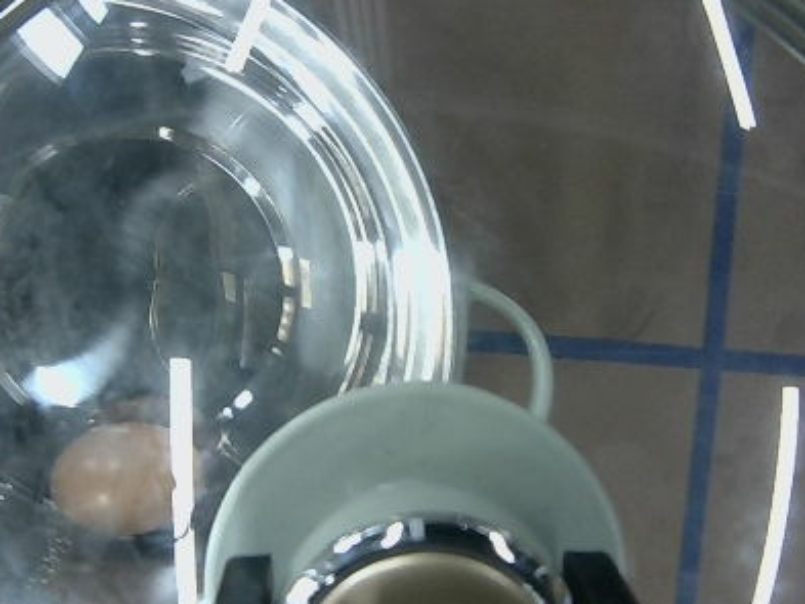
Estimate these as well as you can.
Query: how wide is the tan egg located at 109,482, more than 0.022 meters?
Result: yes
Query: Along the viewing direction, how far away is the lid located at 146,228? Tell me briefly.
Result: I'd say 0.277 meters.
